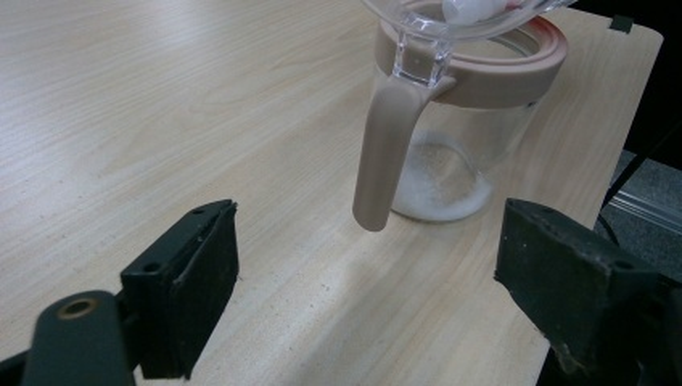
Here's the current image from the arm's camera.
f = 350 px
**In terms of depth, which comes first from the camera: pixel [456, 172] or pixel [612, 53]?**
Pixel [456, 172] is closer.

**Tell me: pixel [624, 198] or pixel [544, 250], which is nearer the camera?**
Pixel [544, 250], it seems.

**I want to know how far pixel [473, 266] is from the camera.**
About 0.179 meters from the camera.

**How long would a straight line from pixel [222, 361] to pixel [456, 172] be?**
The distance is about 0.136 meters.

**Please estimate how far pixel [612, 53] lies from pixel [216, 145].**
Looks like 0.401 meters.

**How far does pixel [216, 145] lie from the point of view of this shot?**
I'd estimate 0.231 meters.

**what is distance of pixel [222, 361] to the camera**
0.142 meters from the camera.

